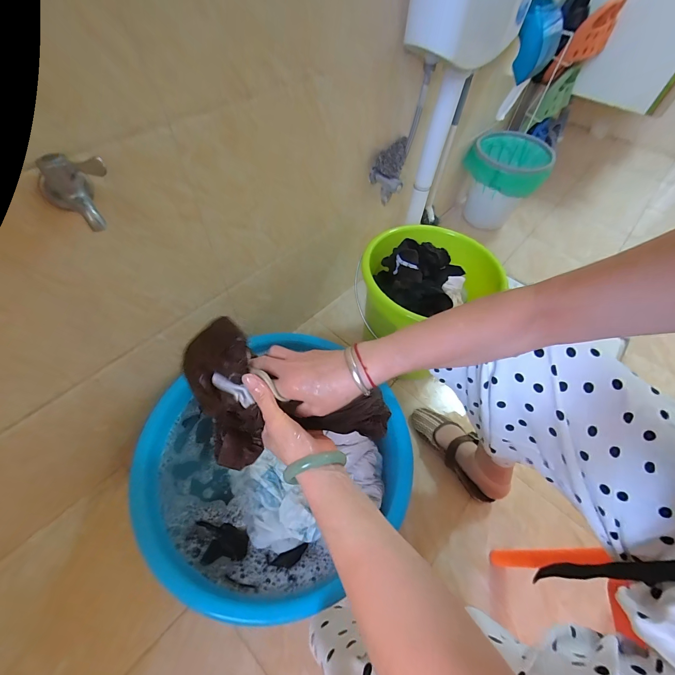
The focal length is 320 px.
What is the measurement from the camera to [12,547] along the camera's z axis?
60.4cm

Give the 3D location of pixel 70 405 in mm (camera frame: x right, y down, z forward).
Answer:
(-444, 114, 527)

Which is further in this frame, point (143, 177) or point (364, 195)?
point (364, 195)

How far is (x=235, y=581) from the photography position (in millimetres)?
497

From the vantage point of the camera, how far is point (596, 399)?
36.8 cm

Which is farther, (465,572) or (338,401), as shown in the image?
(465,572)

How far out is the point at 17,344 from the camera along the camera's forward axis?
16.37 inches

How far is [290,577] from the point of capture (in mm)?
503

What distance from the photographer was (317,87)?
0.52 metres

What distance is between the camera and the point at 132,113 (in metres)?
0.36

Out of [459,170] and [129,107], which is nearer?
[129,107]

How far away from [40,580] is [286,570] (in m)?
0.49

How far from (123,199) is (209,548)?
0.54 metres

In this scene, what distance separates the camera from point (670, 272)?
9.79 inches

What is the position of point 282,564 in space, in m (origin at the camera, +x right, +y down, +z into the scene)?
(-0.089, 0.366, 0.513)

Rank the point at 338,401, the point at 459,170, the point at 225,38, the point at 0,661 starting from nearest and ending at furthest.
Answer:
the point at 338,401, the point at 225,38, the point at 0,661, the point at 459,170

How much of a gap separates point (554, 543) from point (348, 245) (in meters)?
0.83

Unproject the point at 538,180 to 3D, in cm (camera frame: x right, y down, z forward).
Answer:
(66.5, -52.0, 104.9)

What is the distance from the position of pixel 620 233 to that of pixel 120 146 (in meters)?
1.85

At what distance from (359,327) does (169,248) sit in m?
0.60

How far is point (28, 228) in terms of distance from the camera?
1.168 ft

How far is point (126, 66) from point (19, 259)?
24.6cm

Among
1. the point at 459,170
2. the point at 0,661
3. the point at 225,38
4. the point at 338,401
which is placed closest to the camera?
the point at 338,401
